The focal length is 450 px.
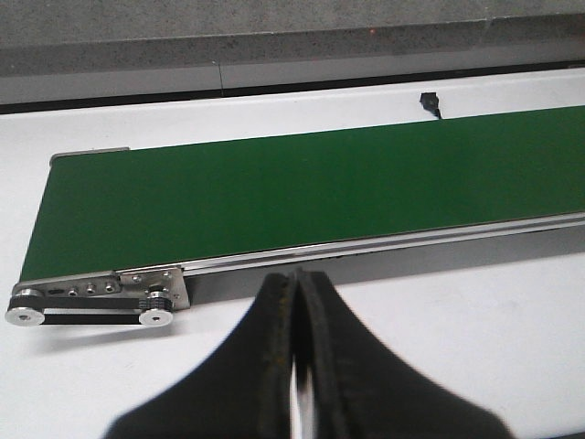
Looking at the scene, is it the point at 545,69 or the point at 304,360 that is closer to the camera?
the point at 304,360

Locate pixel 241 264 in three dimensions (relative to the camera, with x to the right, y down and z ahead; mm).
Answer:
(-44, 56, 387)

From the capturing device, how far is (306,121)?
611mm

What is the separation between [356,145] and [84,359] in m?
0.324

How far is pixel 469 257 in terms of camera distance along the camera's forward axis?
0.462m

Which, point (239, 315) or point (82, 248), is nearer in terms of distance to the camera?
point (82, 248)

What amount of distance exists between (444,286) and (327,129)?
261 mm

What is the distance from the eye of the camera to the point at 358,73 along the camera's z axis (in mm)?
655

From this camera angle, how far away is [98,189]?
42.9 cm

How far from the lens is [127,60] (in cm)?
58.5

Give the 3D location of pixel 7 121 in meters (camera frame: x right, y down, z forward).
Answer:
(-0.382, -0.105, 0.605)

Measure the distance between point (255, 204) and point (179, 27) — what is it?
302 millimetres

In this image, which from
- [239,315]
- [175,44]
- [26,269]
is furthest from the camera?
[175,44]

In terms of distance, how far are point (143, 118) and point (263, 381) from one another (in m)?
0.595

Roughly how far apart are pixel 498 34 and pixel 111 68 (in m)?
0.528

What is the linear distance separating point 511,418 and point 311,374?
35.0 cm

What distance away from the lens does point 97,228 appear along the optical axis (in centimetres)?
39.7

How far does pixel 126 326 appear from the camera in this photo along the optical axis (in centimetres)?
40.8

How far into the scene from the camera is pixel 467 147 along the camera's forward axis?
0.469m

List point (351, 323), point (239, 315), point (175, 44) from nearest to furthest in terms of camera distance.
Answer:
point (351, 323), point (239, 315), point (175, 44)

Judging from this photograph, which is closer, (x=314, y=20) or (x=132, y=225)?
(x=132, y=225)

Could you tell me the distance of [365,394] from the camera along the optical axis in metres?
0.065

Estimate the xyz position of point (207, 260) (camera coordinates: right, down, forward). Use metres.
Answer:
(-0.072, 0.051, 0.377)
